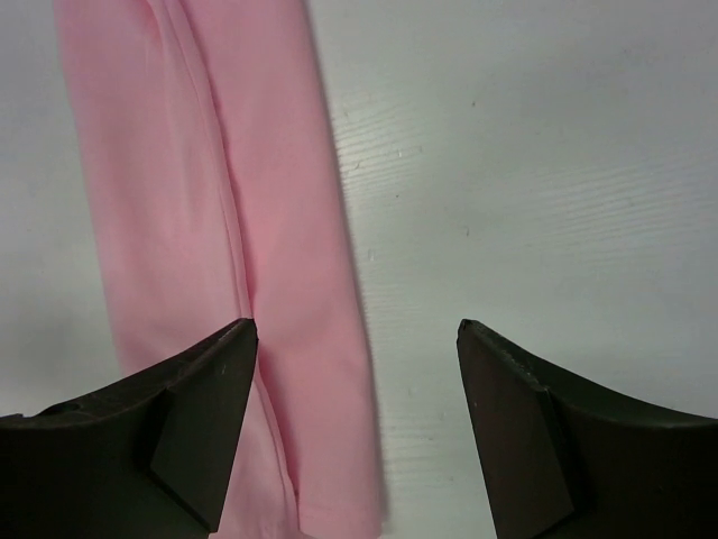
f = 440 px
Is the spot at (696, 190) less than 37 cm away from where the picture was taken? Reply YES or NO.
YES
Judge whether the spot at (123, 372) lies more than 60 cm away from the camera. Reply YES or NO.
NO
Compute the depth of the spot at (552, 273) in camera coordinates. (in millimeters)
The spot at (552, 273) sits about 224 mm away.
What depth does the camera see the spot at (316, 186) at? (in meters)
0.255 m from the camera.
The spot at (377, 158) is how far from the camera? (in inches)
Close to 9.7 in.
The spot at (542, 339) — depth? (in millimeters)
Around 225 mm.
